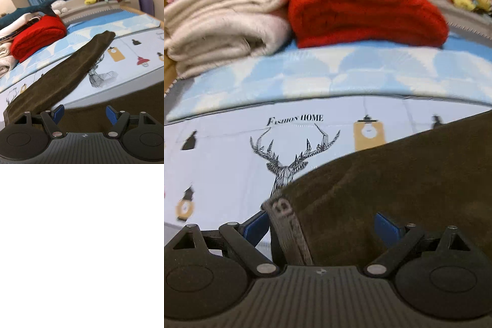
Given the red folded blanket at column 38, row 36 and the spot at column 154, row 93, the farther one from the lens is the red folded blanket at column 38, row 36.
Depth-wise, the spot at column 66, row 37 exceeds the spot at column 129, row 92 by 40.5 centimetres.
Going straight from the red folded blanket at column 38, row 36 to the spot at column 106, row 6 covers 97.9 centimetres.
Comparing the spot at column 155, row 92 with the spot at column 106, row 6, the nearer to the camera is the spot at column 155, row 92.
The spot at column 146, row 15 has a depth from the camera of 55.9 centimetres.
